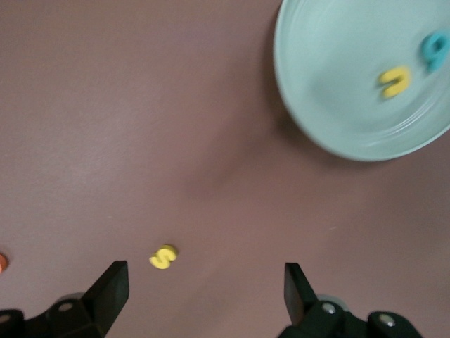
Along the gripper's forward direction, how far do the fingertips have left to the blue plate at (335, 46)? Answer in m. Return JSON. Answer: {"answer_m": 0.102}
